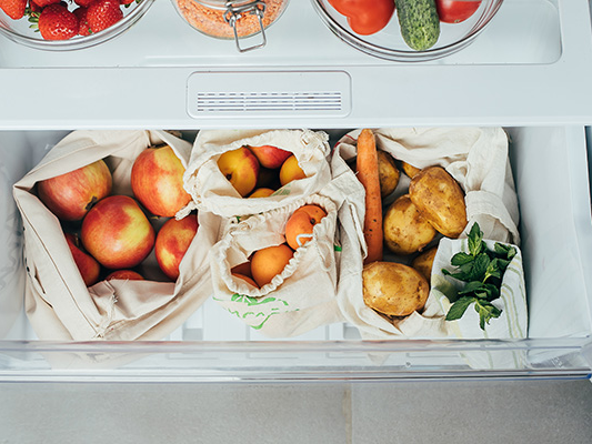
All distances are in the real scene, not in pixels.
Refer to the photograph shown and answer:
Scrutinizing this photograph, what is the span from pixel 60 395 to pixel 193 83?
2.27ft

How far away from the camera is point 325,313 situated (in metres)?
0.77

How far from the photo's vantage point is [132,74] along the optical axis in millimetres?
543

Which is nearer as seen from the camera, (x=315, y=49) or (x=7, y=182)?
(x=315, y=49)

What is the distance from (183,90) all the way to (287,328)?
0.37m

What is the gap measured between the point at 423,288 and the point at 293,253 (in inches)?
7.2

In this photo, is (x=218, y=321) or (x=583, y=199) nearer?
(x=583, y=199)

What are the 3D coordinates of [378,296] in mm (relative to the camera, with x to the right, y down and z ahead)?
(108, 98, 718)

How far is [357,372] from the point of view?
0.65 metres

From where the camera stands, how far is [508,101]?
21.6 inches

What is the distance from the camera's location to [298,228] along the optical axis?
731 millimetres

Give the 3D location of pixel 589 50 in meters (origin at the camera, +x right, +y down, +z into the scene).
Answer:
(0.30, -0.17, 0.56)

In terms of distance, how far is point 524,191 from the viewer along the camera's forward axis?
2.49 ft

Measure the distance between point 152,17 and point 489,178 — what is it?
0.47 meters

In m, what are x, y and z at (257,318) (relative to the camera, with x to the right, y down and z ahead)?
(-0.05, 0.13, 0.74)

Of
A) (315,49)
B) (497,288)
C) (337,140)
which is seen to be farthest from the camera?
(337,140)

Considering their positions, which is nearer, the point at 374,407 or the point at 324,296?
the point at 324,296

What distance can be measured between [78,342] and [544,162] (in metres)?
0.61

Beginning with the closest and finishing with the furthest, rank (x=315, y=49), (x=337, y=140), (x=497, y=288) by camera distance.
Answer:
(x=315, y=49)
(x=497, y=288)
(x=337, y=140)

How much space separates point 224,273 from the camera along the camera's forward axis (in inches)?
27.8

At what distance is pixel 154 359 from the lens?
63cm

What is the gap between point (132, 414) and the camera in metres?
0.97

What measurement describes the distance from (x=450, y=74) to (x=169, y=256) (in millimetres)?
457
